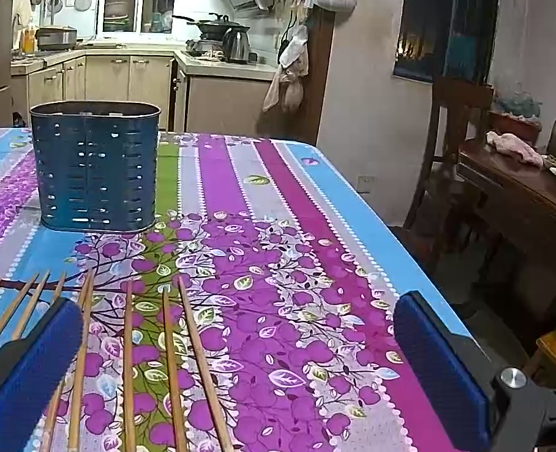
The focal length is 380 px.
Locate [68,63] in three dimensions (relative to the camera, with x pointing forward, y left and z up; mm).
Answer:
(2118, 1434, 1113)

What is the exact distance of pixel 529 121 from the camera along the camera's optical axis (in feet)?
5.52

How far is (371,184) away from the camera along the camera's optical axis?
1.92m

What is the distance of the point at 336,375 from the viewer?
29.0cm

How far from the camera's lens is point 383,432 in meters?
0.24

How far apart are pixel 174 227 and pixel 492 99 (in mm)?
2008

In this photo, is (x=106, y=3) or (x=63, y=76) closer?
(x=63, y=76)

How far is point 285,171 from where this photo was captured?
26.75 inches

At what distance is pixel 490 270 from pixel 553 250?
898 millimetres

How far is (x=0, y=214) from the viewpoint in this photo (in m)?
0.39

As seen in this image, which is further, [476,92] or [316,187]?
[476,92]

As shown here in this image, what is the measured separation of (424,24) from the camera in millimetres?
1645

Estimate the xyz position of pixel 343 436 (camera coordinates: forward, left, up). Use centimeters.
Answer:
(23.7, -5.0, -15.2)

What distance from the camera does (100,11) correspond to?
281.2 cm

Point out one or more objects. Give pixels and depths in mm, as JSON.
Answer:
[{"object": "flowered tablecloth", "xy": [297, 343], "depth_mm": 316}]

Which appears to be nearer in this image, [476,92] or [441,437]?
[441,437]

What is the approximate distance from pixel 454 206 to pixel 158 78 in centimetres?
250.1

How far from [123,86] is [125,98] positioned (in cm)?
11.1
